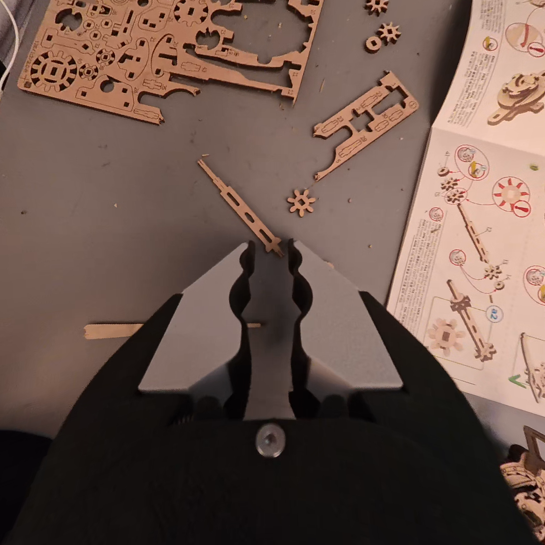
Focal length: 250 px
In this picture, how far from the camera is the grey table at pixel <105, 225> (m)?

Roughly 0.16m.

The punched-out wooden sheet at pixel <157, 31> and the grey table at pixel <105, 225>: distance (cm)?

Roughly 14cm.

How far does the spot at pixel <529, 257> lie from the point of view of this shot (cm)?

Roughly 15cm.

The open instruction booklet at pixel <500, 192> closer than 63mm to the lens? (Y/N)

N.

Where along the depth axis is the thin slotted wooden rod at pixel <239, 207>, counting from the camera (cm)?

Roughly 15cm.

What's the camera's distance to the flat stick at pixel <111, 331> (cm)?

Roughly 15cm.

